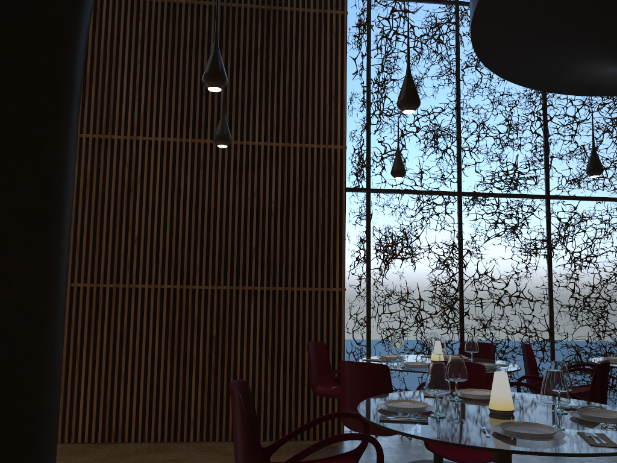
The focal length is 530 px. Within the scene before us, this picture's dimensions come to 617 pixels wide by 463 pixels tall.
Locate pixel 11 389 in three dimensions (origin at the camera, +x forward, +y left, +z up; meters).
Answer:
(1.35, 0.75, -0.36)

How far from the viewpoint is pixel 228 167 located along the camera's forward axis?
7075 mm

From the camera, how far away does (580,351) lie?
7762 mm

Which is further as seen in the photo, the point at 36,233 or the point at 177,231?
the point at 177,231

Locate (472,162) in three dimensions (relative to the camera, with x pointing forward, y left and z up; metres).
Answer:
(7.88, -2.42, 1.23)

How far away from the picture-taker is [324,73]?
735cm

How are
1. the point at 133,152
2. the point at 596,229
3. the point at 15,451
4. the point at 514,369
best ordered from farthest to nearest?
the point at 596,229 > the point at 133,152 > the point at 514,369 > the point at 15,451

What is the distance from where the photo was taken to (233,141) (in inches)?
278

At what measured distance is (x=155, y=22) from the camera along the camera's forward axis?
7.18 m

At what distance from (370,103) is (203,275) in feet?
11.2

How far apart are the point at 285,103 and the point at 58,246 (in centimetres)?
610

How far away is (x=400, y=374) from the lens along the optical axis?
7.45 metres

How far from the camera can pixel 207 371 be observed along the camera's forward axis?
6.73 m

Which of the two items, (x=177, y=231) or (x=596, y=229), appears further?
(x=596, y=229)

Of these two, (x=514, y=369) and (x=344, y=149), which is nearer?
(x=514, y=369)

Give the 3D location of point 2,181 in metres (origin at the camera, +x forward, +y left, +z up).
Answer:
(1.38, 0.79, 0.17)

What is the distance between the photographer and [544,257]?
7.55m

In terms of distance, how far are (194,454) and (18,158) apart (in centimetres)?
542

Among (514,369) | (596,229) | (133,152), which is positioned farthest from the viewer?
(596,229)

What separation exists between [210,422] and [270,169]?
3335 mm

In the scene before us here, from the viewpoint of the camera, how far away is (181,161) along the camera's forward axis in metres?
7.02

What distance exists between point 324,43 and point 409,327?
412 centimetres

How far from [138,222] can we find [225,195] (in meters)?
1.16
